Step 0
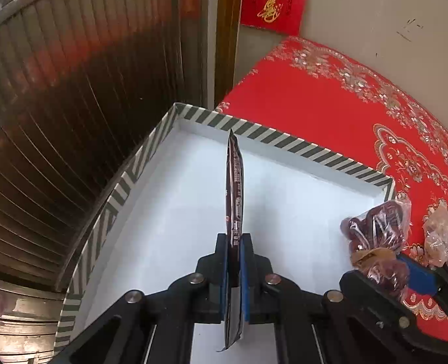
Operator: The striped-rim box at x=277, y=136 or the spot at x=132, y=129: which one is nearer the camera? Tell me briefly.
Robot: The striped-rim box at x=277, y=136, by the look of it.
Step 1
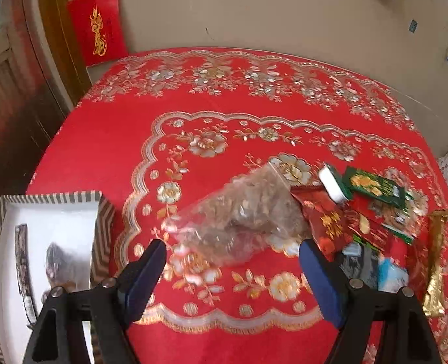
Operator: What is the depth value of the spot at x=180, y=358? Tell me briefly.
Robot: Looks like 4.9 inches.
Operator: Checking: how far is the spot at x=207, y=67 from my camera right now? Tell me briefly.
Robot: Roughly 15.0 inches from the viewpoint.
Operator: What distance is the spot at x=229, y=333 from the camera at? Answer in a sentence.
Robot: I'd say 5.6 inches.
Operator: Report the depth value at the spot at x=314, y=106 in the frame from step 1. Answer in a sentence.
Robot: The camera is 12.7 inches from the spot at x=314, y=106 in the frame from step 1.
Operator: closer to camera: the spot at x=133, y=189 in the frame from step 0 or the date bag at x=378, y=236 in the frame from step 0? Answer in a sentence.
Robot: That's the date bag at x=378, y=236 in the frame from step 0.
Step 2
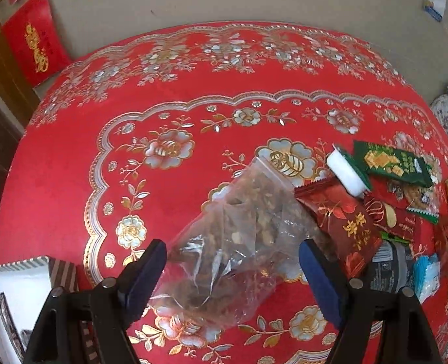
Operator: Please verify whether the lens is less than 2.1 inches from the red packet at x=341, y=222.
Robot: No
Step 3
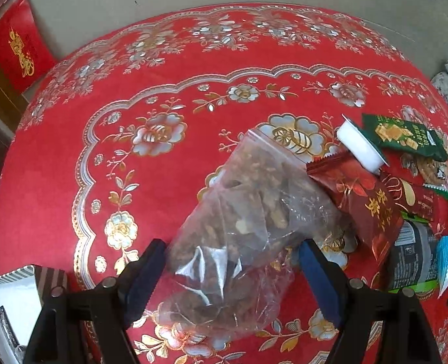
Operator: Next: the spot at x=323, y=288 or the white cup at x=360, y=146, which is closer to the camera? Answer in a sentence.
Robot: The spot at x=323, y=288 is nearer.
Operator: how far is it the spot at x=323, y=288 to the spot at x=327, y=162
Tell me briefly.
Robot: About 3.4 inches apart.
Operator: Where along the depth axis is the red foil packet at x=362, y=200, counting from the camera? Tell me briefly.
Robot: Estimated at 4.1 inches.
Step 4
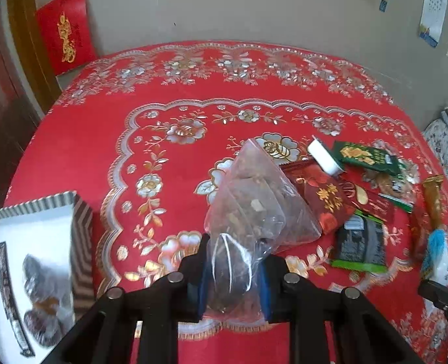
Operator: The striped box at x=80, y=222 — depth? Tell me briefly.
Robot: Around 5.5 inches.
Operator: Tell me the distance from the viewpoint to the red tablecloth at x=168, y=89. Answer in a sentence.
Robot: The red tablecloth at x=168, y=89 sits about 11.4 inches away.
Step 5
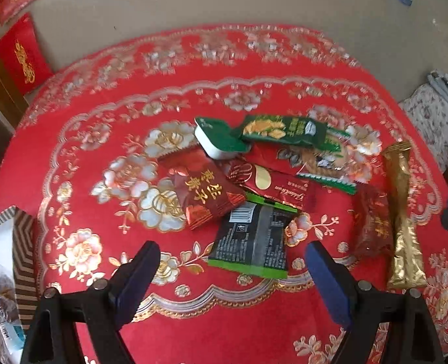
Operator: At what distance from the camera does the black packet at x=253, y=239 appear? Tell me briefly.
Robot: Estimated at 5.7 inches.
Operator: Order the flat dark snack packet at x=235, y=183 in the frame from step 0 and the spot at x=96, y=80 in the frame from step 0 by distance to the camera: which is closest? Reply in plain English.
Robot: Closer: the flat dark snack packet at x=235, y=183 in the frame from step 0
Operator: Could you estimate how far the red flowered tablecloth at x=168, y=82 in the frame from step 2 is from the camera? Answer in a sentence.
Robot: The camera is 9.2 inches from the red flowered tablecloth at x=168, y=82 in the frame from step 2.
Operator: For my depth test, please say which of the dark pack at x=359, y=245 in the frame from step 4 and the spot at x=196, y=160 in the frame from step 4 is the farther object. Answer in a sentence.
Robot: It's the spot at x=196, y=160 in the frame from step 4.
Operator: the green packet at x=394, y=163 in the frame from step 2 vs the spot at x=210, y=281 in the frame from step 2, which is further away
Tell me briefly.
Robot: the green packet at x=394, y=163 in the frame from step 2
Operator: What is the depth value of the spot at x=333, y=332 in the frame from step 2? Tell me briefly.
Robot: Estimated at 4.2 inches.
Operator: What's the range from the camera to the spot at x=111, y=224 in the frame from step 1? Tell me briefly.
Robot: Looks like 7.4 inches.
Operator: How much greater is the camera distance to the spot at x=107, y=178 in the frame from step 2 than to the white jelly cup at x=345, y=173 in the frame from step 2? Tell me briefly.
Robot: Looks like 1.2 inches.
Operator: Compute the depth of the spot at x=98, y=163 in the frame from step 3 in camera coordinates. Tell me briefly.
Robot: Estimated at 6.0 inches.
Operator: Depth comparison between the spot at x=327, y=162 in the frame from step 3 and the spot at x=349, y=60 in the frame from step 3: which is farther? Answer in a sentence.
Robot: The spot at x=349, y=60 in the frame from step 3 sits farther back.
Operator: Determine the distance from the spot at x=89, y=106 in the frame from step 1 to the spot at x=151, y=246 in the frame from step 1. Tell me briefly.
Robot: About 14.1 inches apart.
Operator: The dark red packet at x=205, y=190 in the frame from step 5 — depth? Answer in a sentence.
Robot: It's roughly 6.5 inches from the lens.
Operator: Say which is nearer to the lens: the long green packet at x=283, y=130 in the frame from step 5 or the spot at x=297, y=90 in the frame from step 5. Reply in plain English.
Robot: The long green packet at x=283, y=130 in the frame from step 5, it seems.
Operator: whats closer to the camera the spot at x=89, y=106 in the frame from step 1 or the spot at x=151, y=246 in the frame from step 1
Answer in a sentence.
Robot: The spot at x=151, y=246 in the frame from step 1 is closer to the camera.
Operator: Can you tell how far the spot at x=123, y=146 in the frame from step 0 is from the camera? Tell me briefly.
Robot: Estimated at 15.7 inches.
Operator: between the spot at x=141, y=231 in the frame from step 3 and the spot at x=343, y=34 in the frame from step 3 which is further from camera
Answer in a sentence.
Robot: The spot at x=343, y=34 in the frame from step 3 lies farther out.
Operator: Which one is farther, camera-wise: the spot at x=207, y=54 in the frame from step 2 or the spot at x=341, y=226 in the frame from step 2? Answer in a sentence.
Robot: The spot at x=207, y=54 in the frame from step 2 is the farther one.
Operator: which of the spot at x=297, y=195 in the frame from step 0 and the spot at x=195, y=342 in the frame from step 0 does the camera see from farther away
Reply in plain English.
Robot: Looks like the spot at x=297, y=195 in the frame from step 0.
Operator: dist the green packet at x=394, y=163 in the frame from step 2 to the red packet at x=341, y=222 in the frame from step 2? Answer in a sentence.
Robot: It comes to 3.9 inches.
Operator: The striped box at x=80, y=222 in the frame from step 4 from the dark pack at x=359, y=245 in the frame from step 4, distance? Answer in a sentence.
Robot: The distance is about 9.9 inches.
